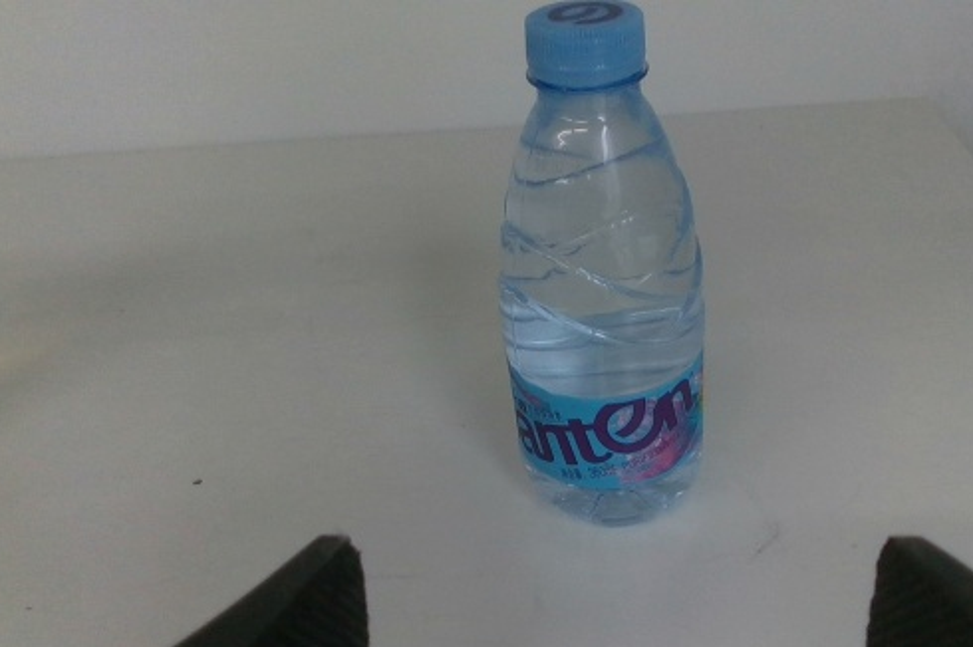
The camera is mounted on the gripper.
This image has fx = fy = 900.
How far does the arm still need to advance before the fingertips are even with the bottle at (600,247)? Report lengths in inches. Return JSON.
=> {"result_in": 5.8}
